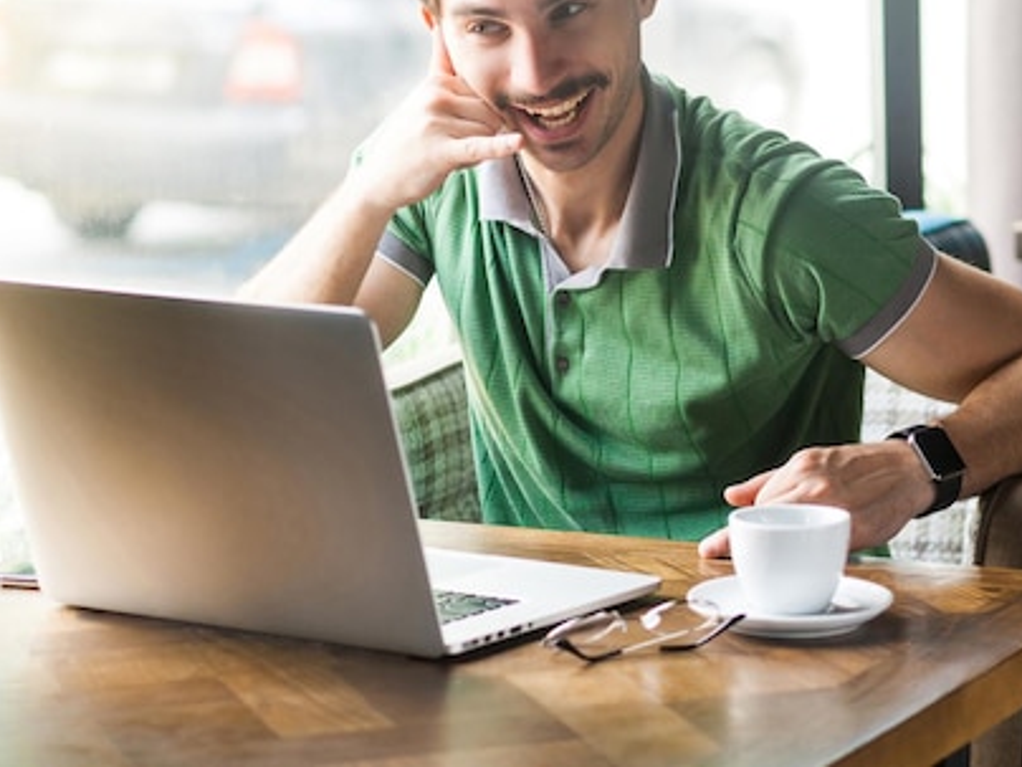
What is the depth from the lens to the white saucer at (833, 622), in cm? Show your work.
Edges: (685, 599), (893, 599)
Actual span across the line of sight ≈ 14.3 cm
Span in pixels = 893 − 685 = 208 px
Focal length ≈ 2240 px
Depth = focal length × actual span / span in pixels = 2240 × 14.3 / 208 = 154.0 cm
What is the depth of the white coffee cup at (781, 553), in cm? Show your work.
Edges: (730, 556), (848, 556)
Actual span across the line of sight ≈ 8.0 cm
Span in pixels = 848 − 730 = 118 px
Depth = focal length × actual span / span in pixels = 2240 × 8.0 / 118 = 151.9 cm
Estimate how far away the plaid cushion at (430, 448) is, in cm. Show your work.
Edges: (424, 365), (448, 521)
Actual span across the line of sight ≈ 17.1 cm
Span in pixels = √((448 − 424)² + (521 − 365)²) = 158 px
Depth = focal length × actual span / span in pixels = 2240 × 17.1 / 158 = 242.4 cm
